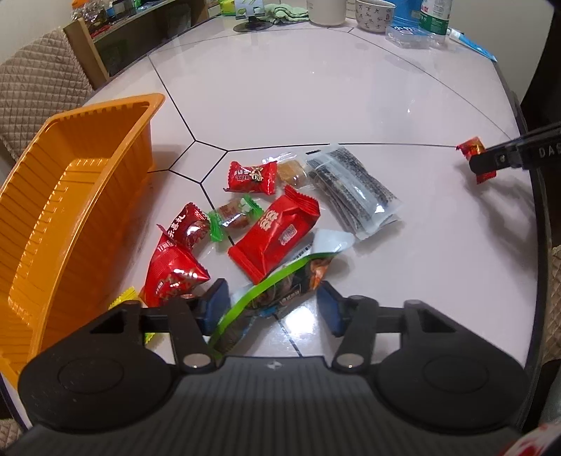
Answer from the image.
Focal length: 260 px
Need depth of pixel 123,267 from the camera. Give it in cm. about 19.6 centimetres
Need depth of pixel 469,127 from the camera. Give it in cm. about 25.2 centimetres
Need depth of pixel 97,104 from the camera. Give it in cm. about 22.0 centimetres
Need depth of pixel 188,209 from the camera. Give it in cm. about 19.3 centimetres
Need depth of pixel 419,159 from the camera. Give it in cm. about 22.8 centimetres
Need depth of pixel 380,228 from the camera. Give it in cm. about 19.5 centimetres
